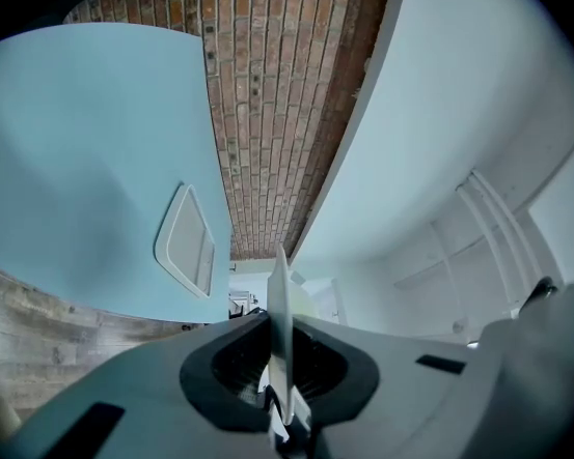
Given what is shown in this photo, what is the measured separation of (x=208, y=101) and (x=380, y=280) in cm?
302.7

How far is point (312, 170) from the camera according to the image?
3.360 feet

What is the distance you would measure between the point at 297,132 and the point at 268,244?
1.273 metres

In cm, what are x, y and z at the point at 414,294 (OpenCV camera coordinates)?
(214.7, 106.1, 212.0)

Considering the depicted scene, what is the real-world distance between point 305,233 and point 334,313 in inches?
121.55

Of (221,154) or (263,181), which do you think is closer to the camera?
(221,154)

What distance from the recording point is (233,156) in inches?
32.95

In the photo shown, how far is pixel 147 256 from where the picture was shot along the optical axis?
223mm

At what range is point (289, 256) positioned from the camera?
2.203 metres

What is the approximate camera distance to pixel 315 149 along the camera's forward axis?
0.891m

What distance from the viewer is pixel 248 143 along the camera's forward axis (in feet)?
2.587

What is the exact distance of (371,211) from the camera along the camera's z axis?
1293mm

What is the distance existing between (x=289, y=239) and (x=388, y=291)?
6.570ft

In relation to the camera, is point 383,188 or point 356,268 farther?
point 356,268

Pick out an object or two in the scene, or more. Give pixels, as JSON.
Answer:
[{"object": "plate", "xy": [279, 286]}]

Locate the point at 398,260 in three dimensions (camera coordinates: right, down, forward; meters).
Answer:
(1.835, 0.496, 2.287)

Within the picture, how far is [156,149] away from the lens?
0.242 metres

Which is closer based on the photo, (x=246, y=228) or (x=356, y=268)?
(x=246, y=228)
